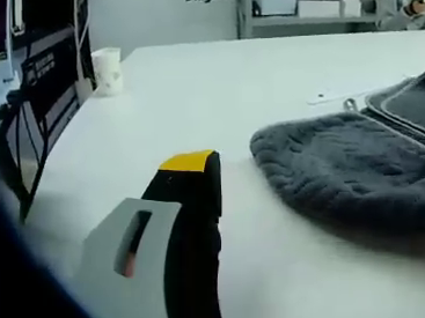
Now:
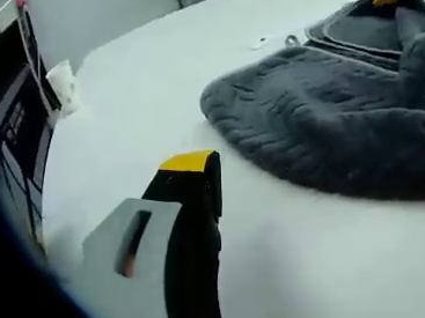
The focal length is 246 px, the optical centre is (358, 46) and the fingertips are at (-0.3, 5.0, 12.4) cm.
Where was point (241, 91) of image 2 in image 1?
[293, 142]
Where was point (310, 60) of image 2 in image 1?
[366, 129]
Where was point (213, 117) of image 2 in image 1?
[261, 158]
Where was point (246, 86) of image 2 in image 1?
[298, 138]
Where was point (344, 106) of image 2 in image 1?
[391, 180]
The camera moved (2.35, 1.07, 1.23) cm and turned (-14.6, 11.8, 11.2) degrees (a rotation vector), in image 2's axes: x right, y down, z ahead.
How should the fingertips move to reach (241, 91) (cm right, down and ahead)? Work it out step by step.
Same point in image 1: (293, 142)
Lens distortion: too large to triangulate
Depth by eye ≈ 23.4 cm
Right of the camera ≈ -12.2 cm
Down from the camera ≈ 4.8 cm
Offset = (right, down, depth) - fingertips = (-12.2, 4.8, 23.4) - (-0.3, 5.0, 12.4) = (-11.9, -0.2, 11.0) cm
Between the fingers? no
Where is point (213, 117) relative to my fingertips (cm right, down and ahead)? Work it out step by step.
Same point in image 1: (261, 158)
Lens distortion: too large to triangulate
Depth by eye ≈ 20.3 cm
Right of the camera ≈ -14.1 cm
Down from the camera ≈ 7.0 cm
Offset = (right, down, depth) - fingertips = (-14.1, 7.0, 20.3) - (-0.3, 5.0, 12.4) = (-13.8, 2.0, 7.9) cm
Between the fingers? no
